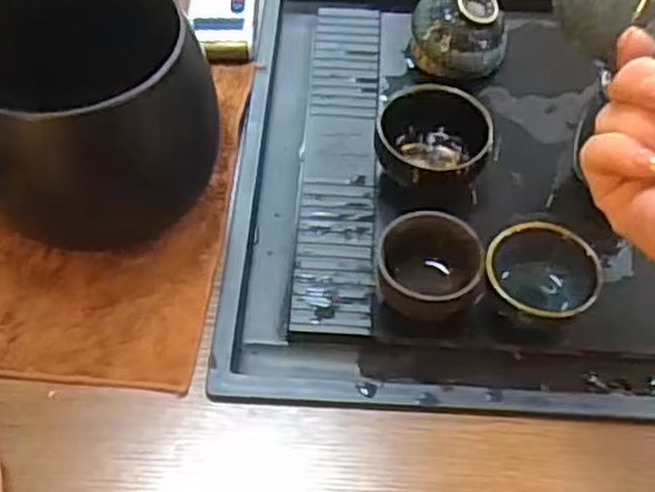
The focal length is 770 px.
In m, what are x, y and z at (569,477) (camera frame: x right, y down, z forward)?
(0.125, 0.120, 0.391)

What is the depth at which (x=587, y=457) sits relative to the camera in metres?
0.397

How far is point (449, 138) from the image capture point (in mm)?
529

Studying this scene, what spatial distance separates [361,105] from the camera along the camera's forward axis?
0.563m

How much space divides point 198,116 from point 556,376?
264mm

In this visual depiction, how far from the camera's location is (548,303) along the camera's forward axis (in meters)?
0.451

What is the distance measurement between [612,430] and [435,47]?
0.995 ft

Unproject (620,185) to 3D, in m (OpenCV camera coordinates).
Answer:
(0.122, -0.024, 0.324)

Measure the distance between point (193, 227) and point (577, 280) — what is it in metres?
0.235

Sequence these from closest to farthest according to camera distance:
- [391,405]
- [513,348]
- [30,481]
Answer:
[30,481]
[391,405]
[513,348]

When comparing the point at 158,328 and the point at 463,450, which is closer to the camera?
the point at 463,450

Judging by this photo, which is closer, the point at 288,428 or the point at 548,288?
the point at 288,428

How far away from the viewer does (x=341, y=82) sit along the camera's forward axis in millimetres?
579

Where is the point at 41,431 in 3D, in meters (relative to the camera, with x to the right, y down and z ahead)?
(-0.150, 0.097, 0.393)

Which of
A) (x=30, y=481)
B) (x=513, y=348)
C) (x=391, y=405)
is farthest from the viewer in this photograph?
(x=513, y=348)

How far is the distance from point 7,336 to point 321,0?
1.220 ft

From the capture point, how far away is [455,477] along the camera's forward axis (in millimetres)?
389

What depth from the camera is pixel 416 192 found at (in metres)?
0.523

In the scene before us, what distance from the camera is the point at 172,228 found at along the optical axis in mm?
481

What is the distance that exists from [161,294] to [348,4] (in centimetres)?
31.1

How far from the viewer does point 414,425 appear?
0.407m

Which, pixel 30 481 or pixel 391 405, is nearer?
pixel 30 481
